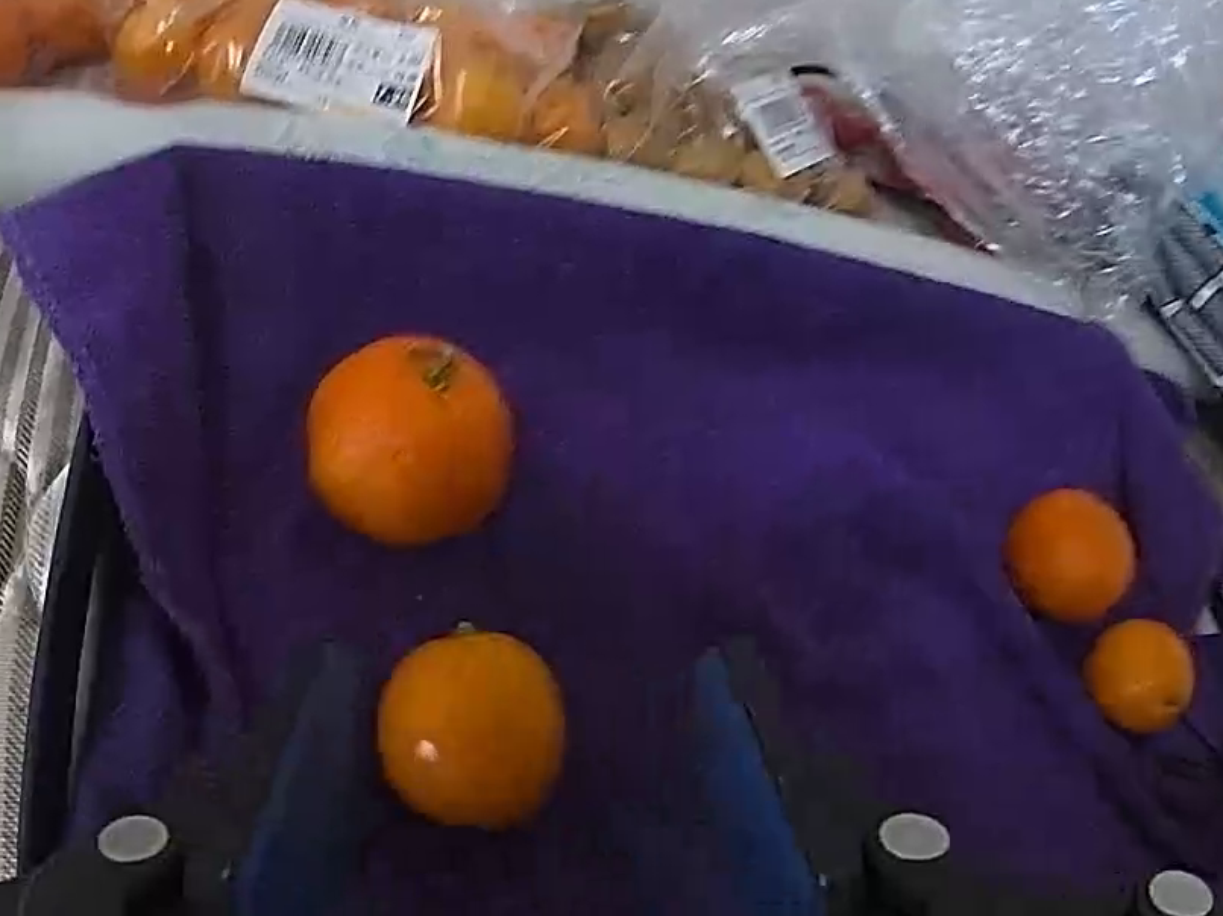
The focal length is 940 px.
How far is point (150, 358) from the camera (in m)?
0.173
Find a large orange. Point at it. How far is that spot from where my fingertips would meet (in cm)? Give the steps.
Where the fingertips would meet: pixel (518, 663), depth ≈ 13.1 cm
Large orange: pixel (405, 419), depth ≈ 17.6 cm
Forward = object depth − fingertip depth = 17.6 − 13.1 = 4.5 cm
Right of the fingertips ≈ -2.1 cm
Down from the fingertips ≈ -3.5 cm
Distance = √(forward² + right² + down²) = √(4.5² + (-2.1)² + (-3.5)²) = 6.1 cm
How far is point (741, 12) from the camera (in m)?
0.306
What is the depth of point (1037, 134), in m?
0.312
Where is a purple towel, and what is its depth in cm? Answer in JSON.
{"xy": [785, 446], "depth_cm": 24.5}
